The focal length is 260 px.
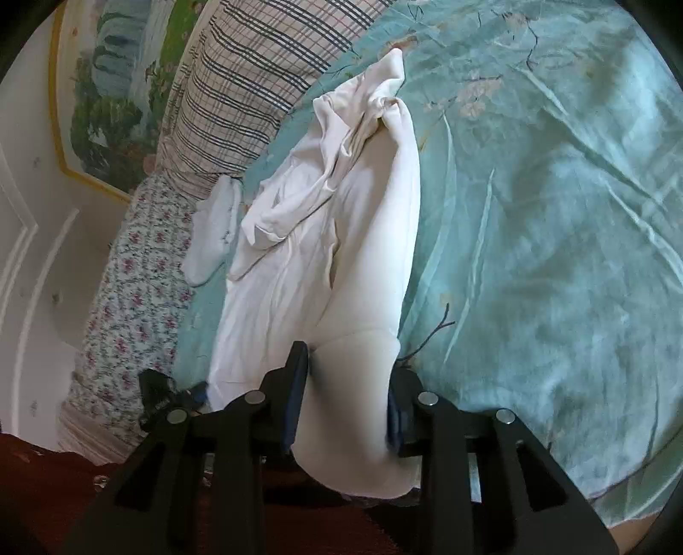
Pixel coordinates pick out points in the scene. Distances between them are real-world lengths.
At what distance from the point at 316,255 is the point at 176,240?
2.864 ft

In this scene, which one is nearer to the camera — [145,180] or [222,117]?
[222,117]

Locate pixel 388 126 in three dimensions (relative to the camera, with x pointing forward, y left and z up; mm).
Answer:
(197, -44, 134)

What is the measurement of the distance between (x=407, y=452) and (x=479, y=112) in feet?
0.60

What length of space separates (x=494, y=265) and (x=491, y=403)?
0.05 meters

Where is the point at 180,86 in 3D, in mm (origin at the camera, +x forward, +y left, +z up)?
(613, 561, 691)

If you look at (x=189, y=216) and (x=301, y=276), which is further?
(x=189, y=216)

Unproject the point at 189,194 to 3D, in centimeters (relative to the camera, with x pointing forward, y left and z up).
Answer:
(93.1, 62.0, 36.1)

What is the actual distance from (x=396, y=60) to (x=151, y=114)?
3.743ft

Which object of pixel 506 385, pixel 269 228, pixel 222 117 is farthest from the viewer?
pixel 222 117

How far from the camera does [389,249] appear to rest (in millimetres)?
123

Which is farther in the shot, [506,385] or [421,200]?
[421,200]

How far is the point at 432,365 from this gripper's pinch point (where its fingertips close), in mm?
47

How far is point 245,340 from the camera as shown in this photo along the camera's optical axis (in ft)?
1.17

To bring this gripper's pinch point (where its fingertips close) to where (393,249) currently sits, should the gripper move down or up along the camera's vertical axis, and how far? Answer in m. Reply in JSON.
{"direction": "up", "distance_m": 0.052}

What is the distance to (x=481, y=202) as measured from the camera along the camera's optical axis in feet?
0.35

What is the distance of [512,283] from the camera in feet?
0.28

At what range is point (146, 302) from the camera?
0.70 m

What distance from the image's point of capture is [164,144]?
2.742 ft

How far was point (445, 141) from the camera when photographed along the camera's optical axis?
14.5 cm

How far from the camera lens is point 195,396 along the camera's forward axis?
0.39 m

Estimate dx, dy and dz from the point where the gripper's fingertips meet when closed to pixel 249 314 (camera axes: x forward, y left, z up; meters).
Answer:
(0.254, 0.136, -0.015)

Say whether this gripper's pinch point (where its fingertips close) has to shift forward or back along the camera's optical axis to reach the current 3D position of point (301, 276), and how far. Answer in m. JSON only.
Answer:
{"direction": "forward", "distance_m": 0.154}

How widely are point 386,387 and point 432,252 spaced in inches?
2.83

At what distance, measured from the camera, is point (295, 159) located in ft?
1.35

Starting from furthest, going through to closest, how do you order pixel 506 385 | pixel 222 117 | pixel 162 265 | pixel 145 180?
pixel 145 180 > pixel 162 265 > pixel 222 117 > pixel 506 385

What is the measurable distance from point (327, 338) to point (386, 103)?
23.7 cm
